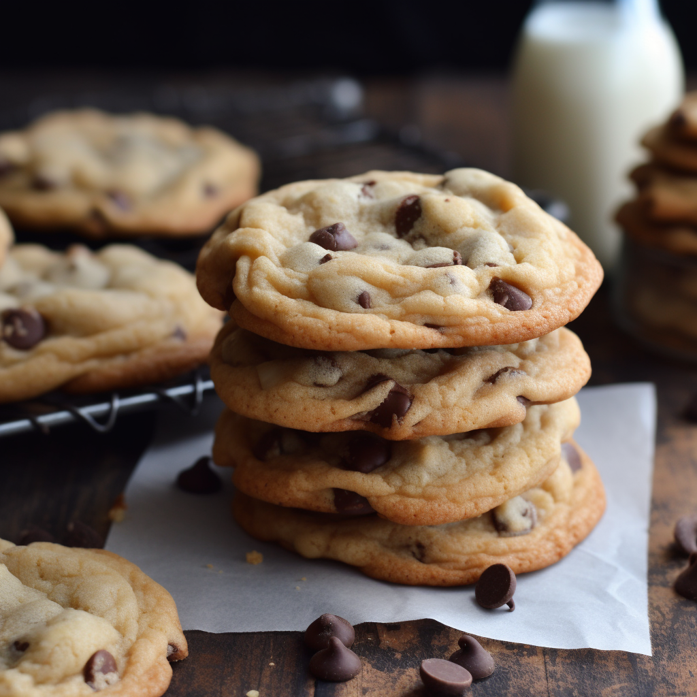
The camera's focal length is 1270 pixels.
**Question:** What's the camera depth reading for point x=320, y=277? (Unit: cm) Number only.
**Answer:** 28

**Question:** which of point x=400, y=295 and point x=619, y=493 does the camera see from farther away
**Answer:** point x=619, y=493

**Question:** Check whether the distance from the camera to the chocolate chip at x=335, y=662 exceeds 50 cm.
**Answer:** No

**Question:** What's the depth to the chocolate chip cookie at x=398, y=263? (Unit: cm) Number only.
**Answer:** 29

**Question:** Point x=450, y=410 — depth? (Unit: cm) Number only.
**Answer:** 28

